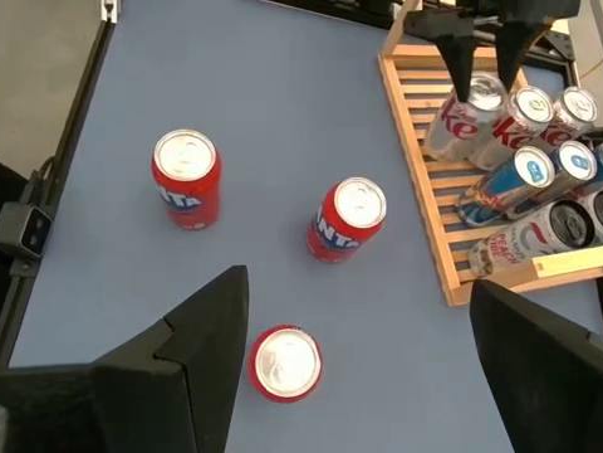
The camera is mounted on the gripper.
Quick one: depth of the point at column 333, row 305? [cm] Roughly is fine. 48 centimeters.
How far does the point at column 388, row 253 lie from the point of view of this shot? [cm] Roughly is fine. 52 centimeters.
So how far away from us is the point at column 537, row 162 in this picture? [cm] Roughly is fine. 44 centimeters.
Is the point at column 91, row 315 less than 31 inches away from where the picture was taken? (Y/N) Y.
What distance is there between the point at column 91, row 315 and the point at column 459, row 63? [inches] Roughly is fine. 18 inches.
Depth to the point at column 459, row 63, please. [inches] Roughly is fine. 16 inches.
